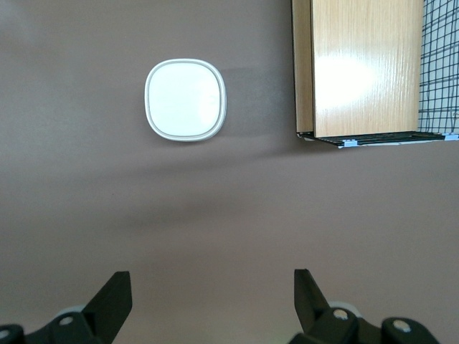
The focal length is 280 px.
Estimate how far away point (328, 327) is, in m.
0.088
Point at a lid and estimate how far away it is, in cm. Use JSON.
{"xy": [185, 93], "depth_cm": 44.4}
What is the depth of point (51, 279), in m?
0.665
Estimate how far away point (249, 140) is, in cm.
58.9
